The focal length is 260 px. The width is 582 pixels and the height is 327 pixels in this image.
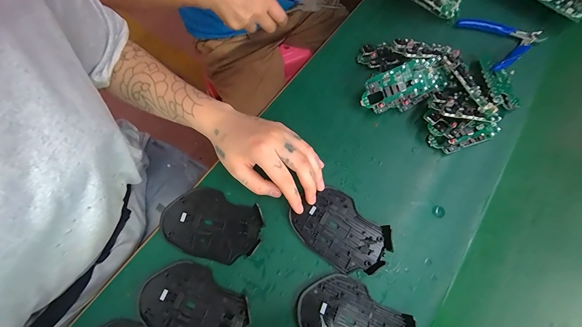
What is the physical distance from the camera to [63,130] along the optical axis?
20.9 cm

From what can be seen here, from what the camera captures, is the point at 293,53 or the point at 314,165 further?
the point at 293,53

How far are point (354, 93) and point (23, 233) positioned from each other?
376mm

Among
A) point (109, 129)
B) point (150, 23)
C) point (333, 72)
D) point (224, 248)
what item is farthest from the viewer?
point (150, 23)

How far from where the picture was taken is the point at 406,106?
358mm

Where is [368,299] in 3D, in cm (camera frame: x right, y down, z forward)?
(8.1, 14.2, 27.8)

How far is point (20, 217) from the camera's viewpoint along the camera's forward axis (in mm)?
198

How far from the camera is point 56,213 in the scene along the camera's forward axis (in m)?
0.228

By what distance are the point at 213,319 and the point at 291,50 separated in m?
0.704

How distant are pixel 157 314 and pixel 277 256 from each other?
0.134m

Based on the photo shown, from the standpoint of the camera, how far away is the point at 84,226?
28.0 cm

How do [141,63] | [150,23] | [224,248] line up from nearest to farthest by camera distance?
[224,248] < [141,63] < [150,23]

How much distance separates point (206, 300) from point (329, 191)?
0.588 feet

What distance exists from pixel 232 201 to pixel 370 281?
0.179m

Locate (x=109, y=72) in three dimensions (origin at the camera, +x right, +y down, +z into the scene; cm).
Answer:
(-23.3, -11.7, 34.0)

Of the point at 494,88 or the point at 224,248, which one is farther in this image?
the point at 494,88

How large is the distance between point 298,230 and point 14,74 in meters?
0.267

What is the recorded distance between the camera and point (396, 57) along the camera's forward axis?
380 millimetres

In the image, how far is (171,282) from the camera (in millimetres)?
281

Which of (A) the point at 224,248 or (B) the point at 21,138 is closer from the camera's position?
(B) the point at 21,138

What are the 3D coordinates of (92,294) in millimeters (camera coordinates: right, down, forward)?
(-286, 189, 382)

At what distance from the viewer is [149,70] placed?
345 mm

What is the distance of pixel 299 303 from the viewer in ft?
0.911
